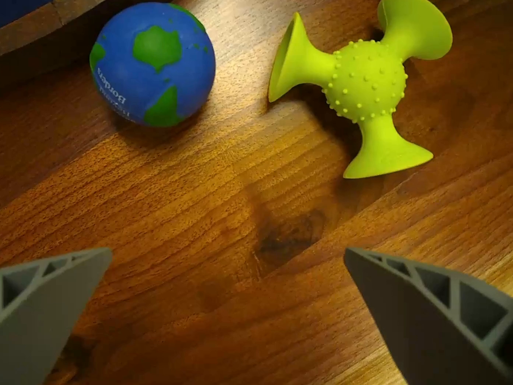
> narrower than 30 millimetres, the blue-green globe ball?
No
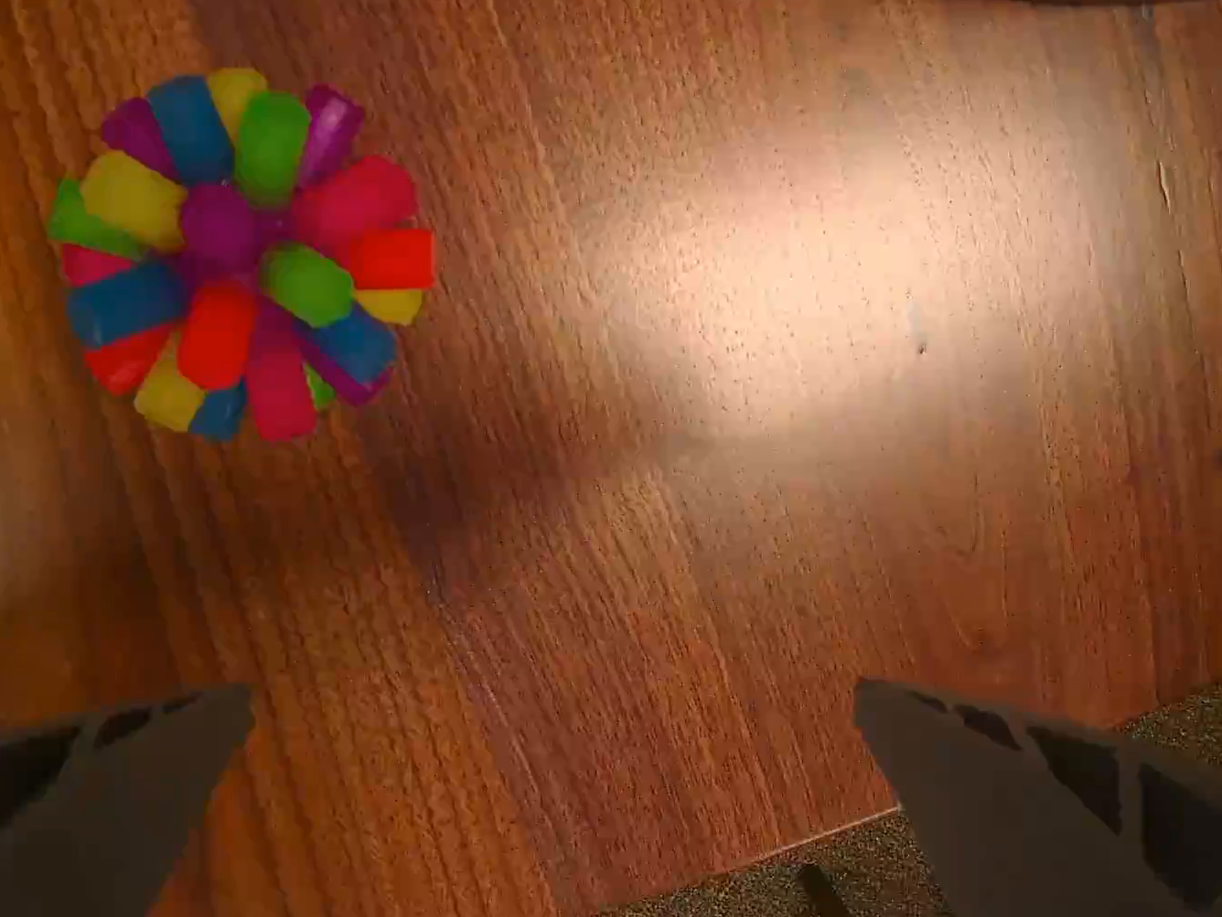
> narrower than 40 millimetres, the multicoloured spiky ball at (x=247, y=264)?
No
